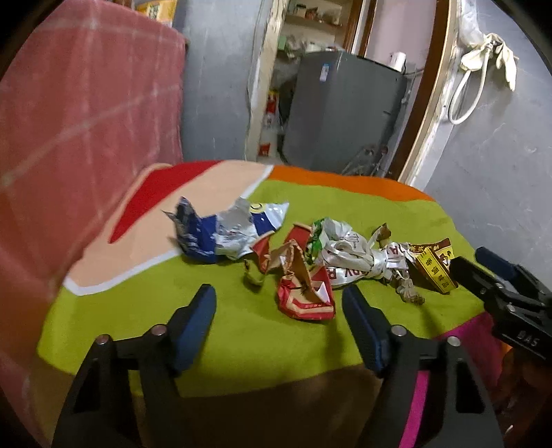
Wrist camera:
Query: Estimate the distance that separates the multicoloured striped cloth at (241, 331) and the twisted white-and-silver plastic wrapper at (355, 258). Answer in m.
Result: The twisted white-and-silver plastic wrapper at (355, 258) lies at a distance from the multicoloured striped cloth at (241, 331) of about 0.095 metres.
Query: Distance, the spot at (279, 227) to the spot at (408, 225), in m?
Result: The spot at (408, 225) lies at a distance from the spot at (279, 227) of about 0.181 metres.
Query: Need depth of the crushed blue-and-silver foil packet at (228, 231) from the camera. Answer in m.
Result: The crushed blue-and-silver foil packet at (228, 231) lies at roughly 0.150 metres from the camera.
Query: Is the crumpled red-and-gold wrapper at (303, 286) more distant from the camera than 0.09 metres?
Result: yes
Query: Does the twisted white-and-silver plastic wrapper at (355, 258) sit beyond the 0.4 metres mark from the camera?
Result: no
Query: Please report the distance between the lens and the multicoloured striped cloth at (241, 331). Answer in m.
Result: The multicoloured striped cloth at (241, 331) has a depth from the camera of 0.112 metres.
Query: Give an estimate of the distance between the crushed blue-and-silver foil packet at (228, 231) and the crumpled red-and-gold wrapper at (303, 286). Answer in m.
Result: A string stretched from the crushed blue-and-silver foil packet at (228, 231) to the crumpled red-and-gold wrapper at (303, 286) would measure 0.066 metres.
